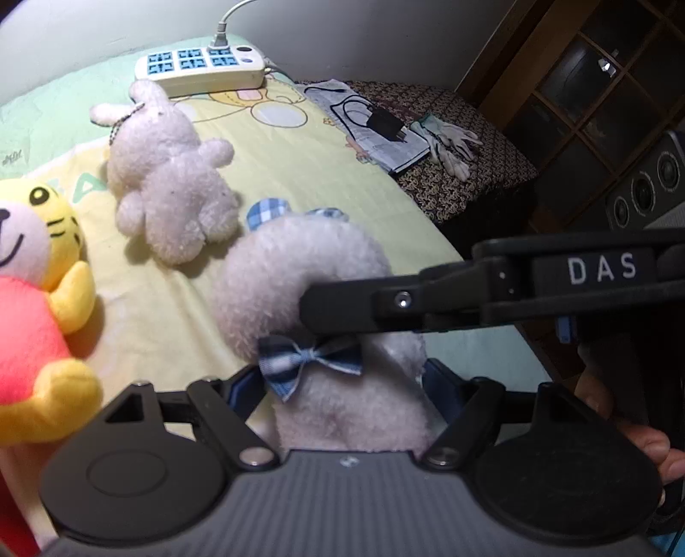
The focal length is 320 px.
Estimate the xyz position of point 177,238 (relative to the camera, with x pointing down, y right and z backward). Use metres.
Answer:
(-0.031, -0.115, -0.186)

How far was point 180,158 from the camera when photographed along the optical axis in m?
0.182

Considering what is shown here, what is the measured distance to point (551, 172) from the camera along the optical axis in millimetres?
1051

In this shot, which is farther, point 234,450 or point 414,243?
point 414,243

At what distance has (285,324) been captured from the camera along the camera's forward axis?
0.120 m

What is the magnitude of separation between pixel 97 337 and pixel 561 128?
1409mm

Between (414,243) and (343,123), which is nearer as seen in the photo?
(414,243)

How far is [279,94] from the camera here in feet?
1.169

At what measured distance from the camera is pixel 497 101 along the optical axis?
3.479 feet

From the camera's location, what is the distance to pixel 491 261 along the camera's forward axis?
63 mm

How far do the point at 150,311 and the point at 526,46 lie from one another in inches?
55.43

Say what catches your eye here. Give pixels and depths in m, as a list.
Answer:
- charger [381,129]: 0.593 m
- yellow bedsheet [308,172]: 0.297 m
- power strip [201,71]: 0.283 m
- white plush bunny [300,266]: 0.115 m

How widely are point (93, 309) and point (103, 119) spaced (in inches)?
5.81

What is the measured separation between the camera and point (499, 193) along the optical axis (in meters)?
0.777

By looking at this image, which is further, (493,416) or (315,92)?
(315,92)

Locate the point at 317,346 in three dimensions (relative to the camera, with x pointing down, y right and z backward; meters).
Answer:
(0.023, -0.013, -0.118)

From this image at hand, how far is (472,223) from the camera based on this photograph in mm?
724

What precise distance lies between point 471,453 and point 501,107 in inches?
54.95
